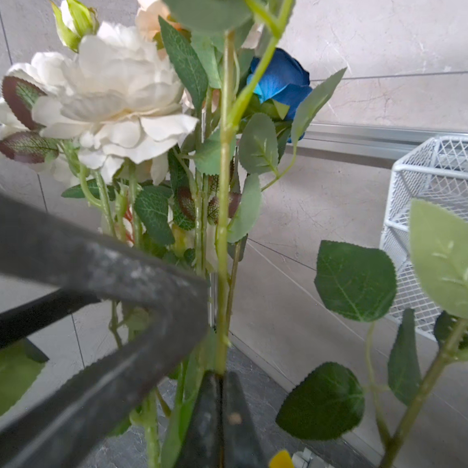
[INFO] the large leaf at <322, 409> length estimate (cm): 3.9
[INFO] the deep blue rose at <284, 83> camera distance (cm): 17.6
[INFO] depth to the large leaf at <322, 409> (cm): 12.3
